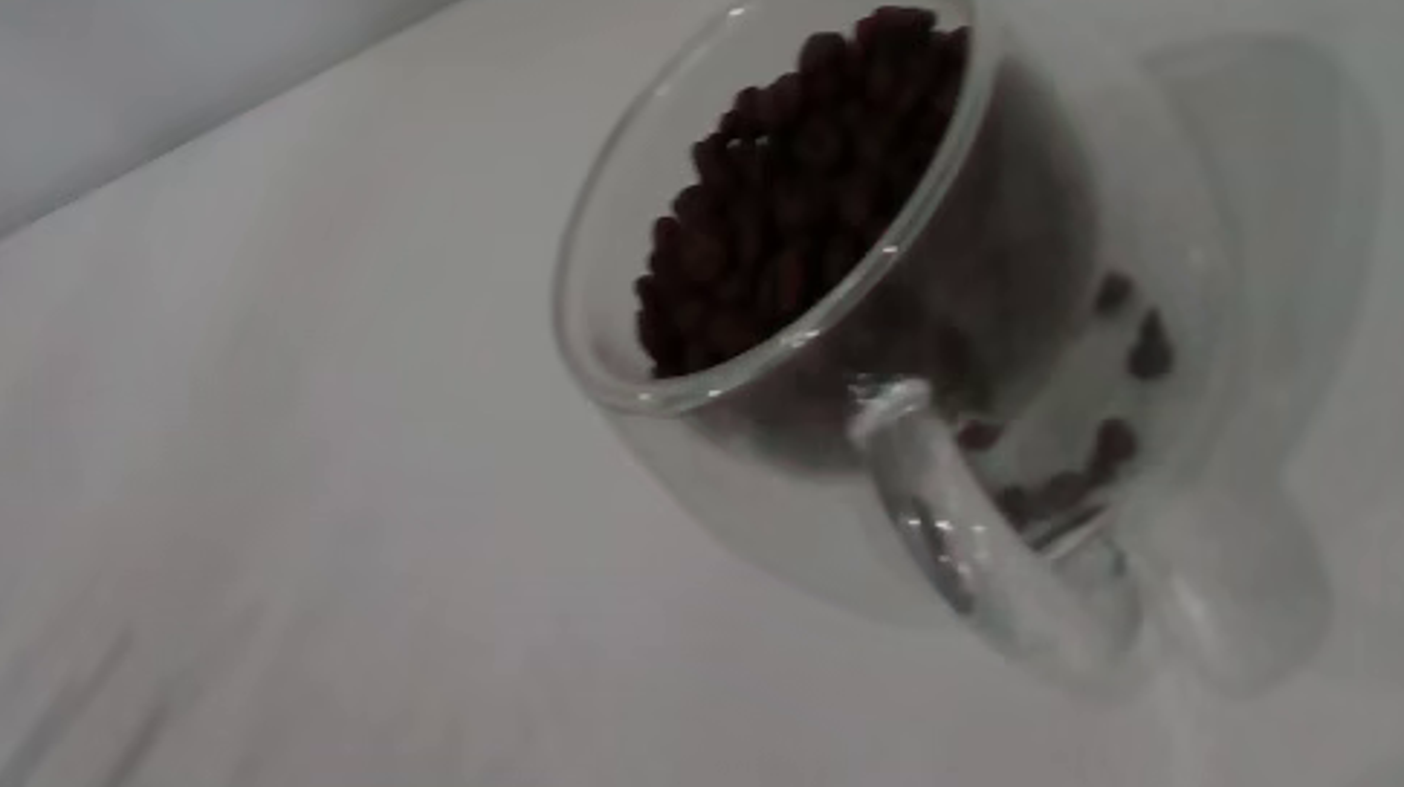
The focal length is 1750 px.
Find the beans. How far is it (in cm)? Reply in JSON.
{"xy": [797, 175], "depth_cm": 29.0}
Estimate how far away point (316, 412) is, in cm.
52.2
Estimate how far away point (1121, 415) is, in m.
0.285
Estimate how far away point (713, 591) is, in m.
0.344
